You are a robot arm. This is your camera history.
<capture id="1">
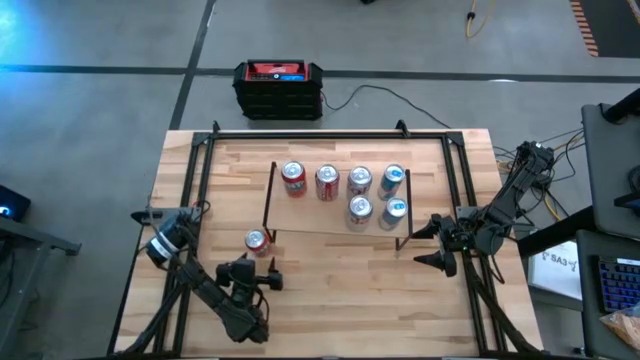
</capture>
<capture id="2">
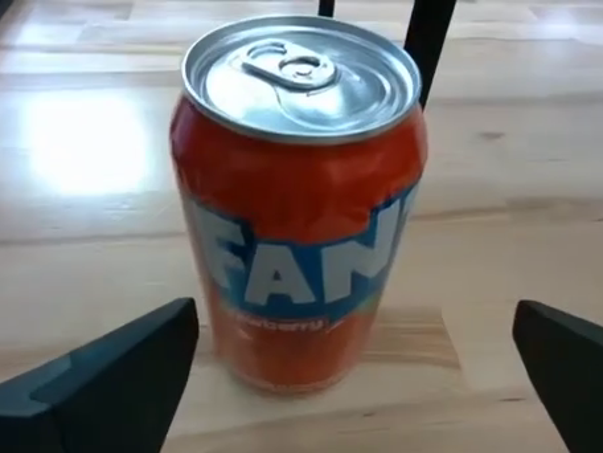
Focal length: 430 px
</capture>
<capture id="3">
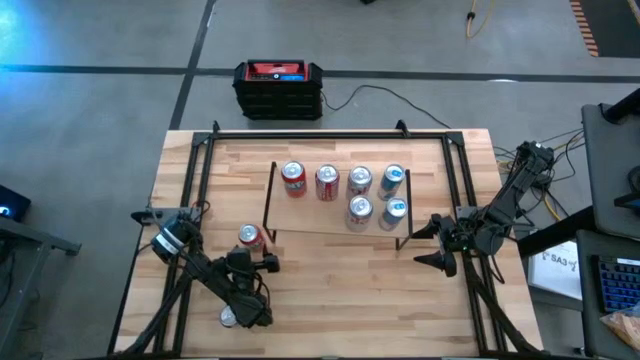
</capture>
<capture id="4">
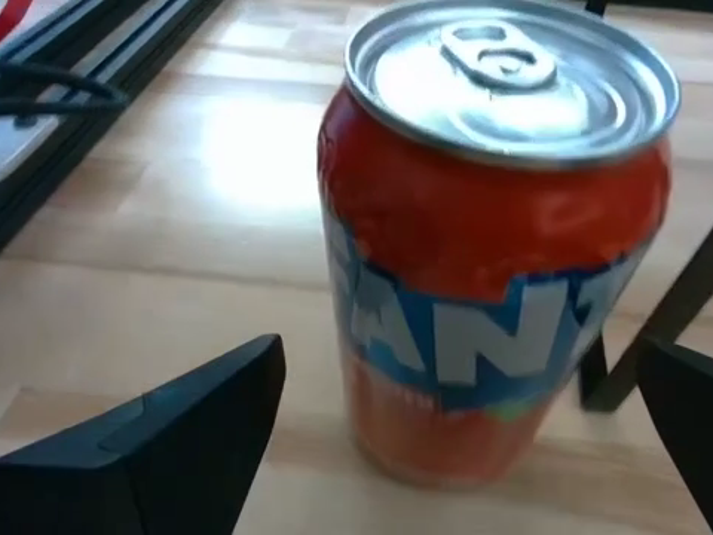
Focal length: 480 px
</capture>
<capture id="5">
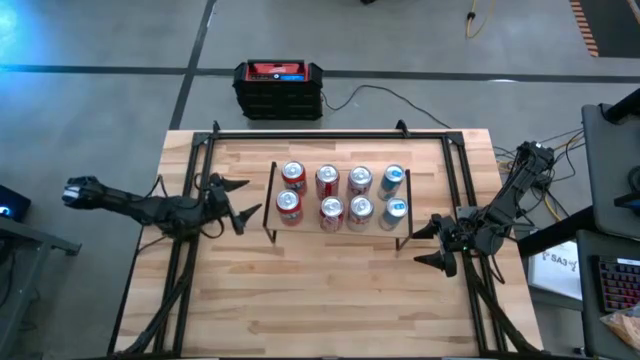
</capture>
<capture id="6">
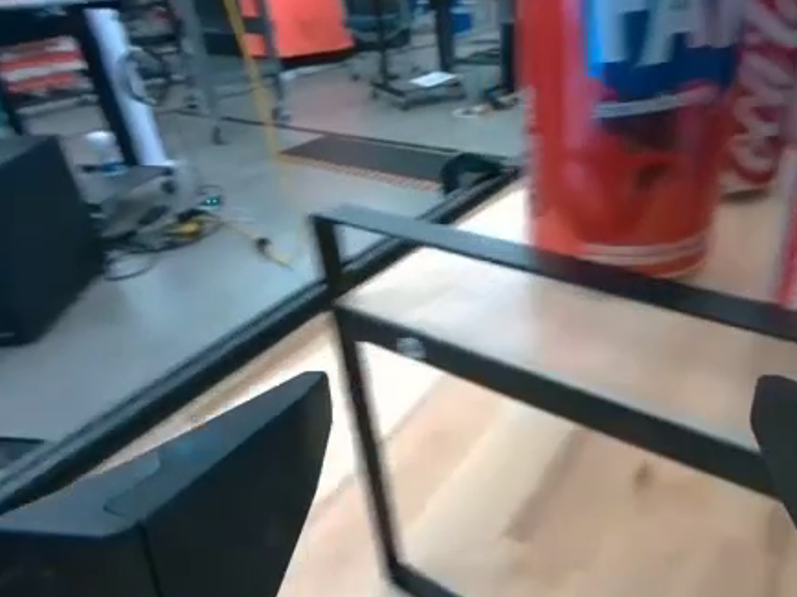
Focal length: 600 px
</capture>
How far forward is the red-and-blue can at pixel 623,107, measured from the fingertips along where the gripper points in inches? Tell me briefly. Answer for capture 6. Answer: Looks like 2.7 inches.
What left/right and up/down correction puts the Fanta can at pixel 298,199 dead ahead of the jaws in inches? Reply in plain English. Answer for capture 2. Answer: Needs 0.6 inches to the left and 1.2 inches up to point at the Fanta can at pixel 298,199.
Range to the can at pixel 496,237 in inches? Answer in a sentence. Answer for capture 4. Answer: The can at pixel 496,237 sits about 2.9 inches away.
